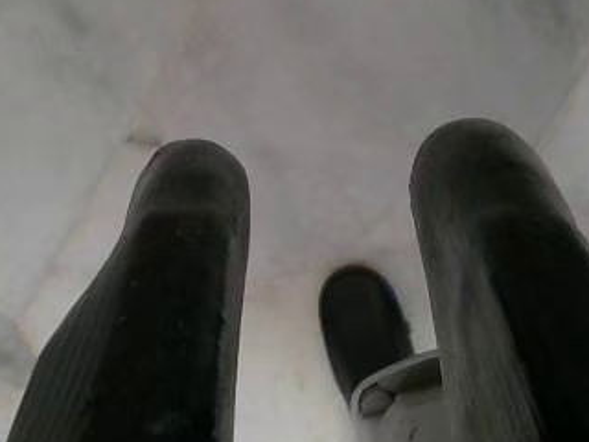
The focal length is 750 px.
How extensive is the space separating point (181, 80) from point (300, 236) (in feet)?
0.575

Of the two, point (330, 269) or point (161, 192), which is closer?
point (161, 192)

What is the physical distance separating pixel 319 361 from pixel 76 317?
0.609 metres

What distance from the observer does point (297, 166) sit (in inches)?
25.59

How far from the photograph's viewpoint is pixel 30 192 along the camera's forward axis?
0.668 m

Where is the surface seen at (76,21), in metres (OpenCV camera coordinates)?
(-0.198, -0.182, 0.649)

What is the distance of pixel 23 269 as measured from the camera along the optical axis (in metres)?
0.675

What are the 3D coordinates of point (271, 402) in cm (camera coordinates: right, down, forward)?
(-2.0, 15.8, 67.1)

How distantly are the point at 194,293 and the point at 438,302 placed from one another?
33 mm

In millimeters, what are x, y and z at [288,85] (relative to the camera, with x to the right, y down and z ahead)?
(-5, -121, 644)

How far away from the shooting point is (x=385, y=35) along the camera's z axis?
0.635 meters

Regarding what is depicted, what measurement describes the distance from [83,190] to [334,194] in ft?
0.741

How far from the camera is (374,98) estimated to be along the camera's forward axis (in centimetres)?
64.0

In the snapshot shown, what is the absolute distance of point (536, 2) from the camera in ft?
2.053

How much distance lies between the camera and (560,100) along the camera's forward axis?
63.2 centimetres

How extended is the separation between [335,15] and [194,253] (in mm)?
596

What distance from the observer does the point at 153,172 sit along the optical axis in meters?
0.093

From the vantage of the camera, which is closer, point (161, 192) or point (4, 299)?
point (161, 192)

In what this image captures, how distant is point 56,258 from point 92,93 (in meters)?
0.154

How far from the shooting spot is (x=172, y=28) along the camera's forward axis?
2.116 feet
